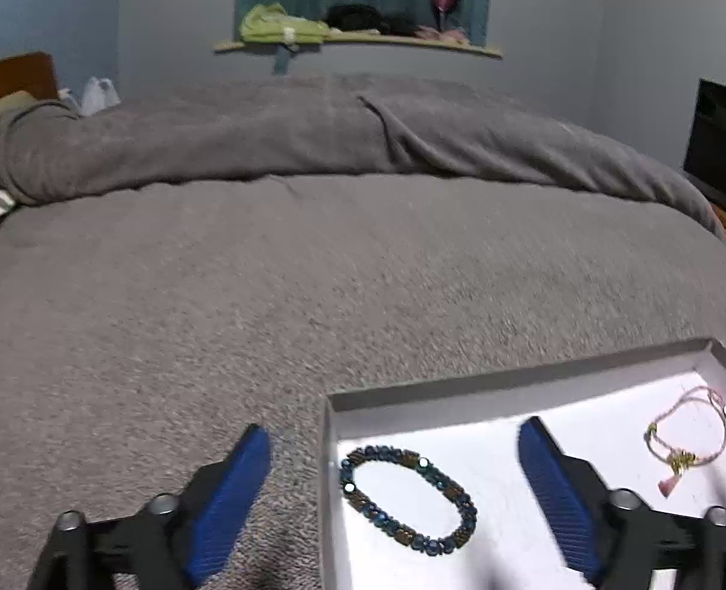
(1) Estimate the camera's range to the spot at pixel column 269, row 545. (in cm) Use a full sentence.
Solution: The range from the camera to the spot at pixel column 269, row 545 is 13.8 centimetres.
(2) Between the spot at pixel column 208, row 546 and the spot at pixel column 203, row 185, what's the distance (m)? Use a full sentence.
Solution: The spot at pixel column 208, row 546 and the spot at pixel column 203, row 185 are 0.601 metres apart.
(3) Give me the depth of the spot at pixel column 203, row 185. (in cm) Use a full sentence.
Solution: From the viewpoint of this photo, the spot at pixel column 203, row 185 is 56.3 centimetres away.
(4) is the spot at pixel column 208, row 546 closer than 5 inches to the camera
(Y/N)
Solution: Y
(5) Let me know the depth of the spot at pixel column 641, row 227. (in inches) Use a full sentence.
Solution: Looking through the camera, the spot at pixel column 641, row 227 is about 17.9 inches away.
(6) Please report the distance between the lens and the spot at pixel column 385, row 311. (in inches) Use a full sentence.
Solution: The camera sees the spot at pixel column 385, row 311 at a depth of 11.2 inches.
